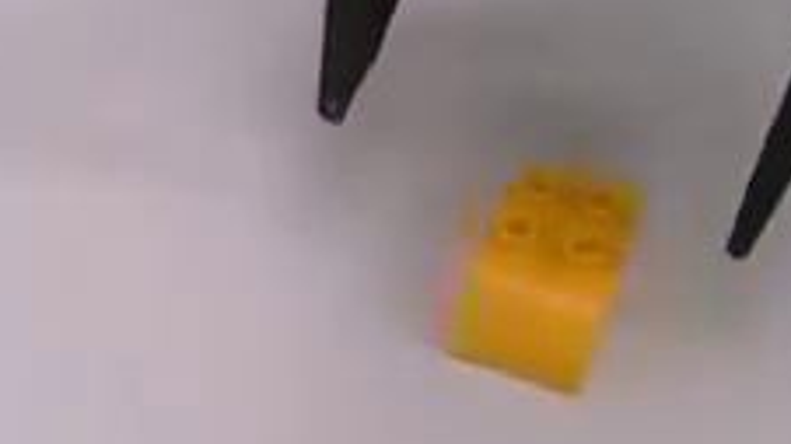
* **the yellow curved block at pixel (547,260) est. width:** 32 millimetres.
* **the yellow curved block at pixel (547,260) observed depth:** 306 millimetres.
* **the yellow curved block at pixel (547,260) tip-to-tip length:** 51 millimetres.
